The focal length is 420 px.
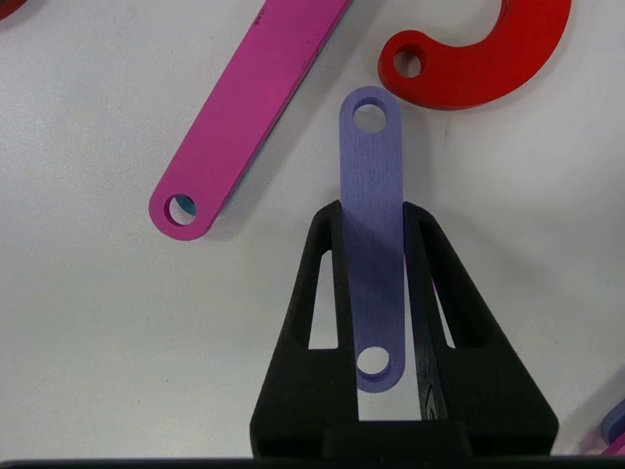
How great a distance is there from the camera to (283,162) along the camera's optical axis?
137 mm

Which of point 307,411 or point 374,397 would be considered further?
point 374,397

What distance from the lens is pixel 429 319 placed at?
84 mm

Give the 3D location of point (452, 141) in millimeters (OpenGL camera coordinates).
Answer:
(46, 31, -134)

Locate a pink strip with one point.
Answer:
(247, 111)

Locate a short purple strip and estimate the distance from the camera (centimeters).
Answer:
(372,195), 11.7 centimeters

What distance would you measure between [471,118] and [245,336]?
0.343ft

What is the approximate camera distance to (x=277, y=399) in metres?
0.07

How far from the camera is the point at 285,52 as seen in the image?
0.12m

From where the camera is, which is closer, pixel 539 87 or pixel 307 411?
pixel 307 411

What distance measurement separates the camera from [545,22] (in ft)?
0.40

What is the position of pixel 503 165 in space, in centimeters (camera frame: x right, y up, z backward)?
(6.3, 2.3, -13.5)

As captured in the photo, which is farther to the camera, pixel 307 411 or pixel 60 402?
pixel 60 402

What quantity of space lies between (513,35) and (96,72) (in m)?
0.13

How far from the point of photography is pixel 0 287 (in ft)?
0.48

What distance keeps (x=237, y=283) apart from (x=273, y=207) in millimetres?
28

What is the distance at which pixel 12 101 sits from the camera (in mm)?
138

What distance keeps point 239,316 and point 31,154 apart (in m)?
0.08

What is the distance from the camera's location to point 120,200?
14.1cm
